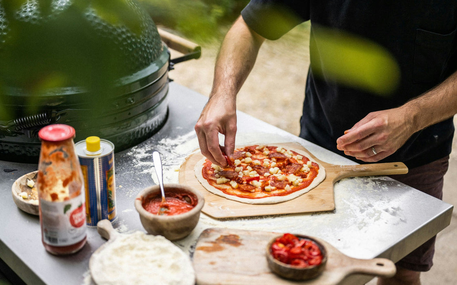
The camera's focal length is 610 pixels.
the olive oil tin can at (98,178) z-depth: 47 in.
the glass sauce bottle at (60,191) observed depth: 43 in.
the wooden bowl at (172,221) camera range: 45 in.
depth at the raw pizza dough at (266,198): 54 in.
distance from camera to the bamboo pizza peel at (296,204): 53 in.
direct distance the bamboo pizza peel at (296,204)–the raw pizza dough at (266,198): 3 in.
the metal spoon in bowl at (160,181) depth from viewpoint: 49 in.
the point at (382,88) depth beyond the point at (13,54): 36 in.
